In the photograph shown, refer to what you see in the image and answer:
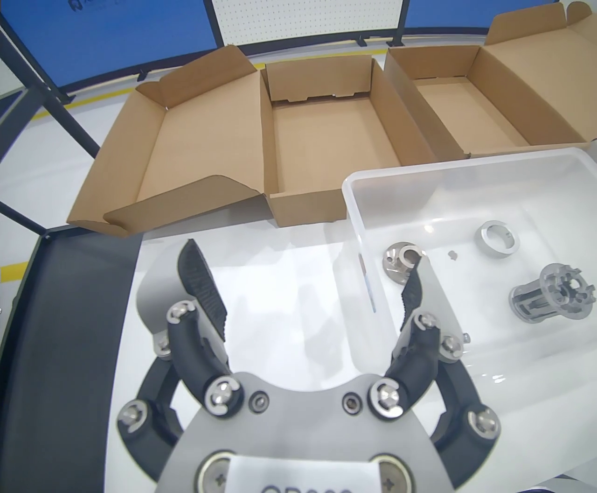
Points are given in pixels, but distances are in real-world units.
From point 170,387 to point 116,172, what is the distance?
353 millimetres

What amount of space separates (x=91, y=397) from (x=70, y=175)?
79.3 cm

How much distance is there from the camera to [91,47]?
41.54 inches

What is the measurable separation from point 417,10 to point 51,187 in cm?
209.8

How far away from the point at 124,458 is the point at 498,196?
51.7cm

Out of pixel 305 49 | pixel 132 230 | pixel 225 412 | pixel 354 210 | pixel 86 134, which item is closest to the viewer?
pixel 225 412

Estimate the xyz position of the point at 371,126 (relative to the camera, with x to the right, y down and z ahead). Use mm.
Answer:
(137, -214, 387)

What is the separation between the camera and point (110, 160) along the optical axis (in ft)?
1.03

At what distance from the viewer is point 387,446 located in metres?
0.05

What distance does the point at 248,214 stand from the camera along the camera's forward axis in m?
0.32

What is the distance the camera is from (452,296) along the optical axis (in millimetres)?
254

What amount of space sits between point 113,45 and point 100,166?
1.40m

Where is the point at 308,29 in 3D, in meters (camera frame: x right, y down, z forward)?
(0.084, -1.251, 1.208)

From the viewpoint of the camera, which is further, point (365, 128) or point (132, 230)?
point (365, 128)

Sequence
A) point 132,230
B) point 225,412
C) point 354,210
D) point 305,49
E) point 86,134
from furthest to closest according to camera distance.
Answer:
1. point 305,49
2. point 86,134
3. point 132,230
4. point 354,210
5. point 225,412

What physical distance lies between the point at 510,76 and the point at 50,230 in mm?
1071

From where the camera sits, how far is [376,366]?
226 millimetres

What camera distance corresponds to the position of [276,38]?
3.981 ft

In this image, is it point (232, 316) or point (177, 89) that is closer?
point (232, 316)

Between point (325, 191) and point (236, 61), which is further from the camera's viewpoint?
point (236, 61)

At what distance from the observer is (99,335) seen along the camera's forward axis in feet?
1.23

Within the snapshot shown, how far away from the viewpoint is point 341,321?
0.812 ft

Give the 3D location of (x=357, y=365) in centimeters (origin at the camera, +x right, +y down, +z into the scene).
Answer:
(6.6, 12.0, 22.7)
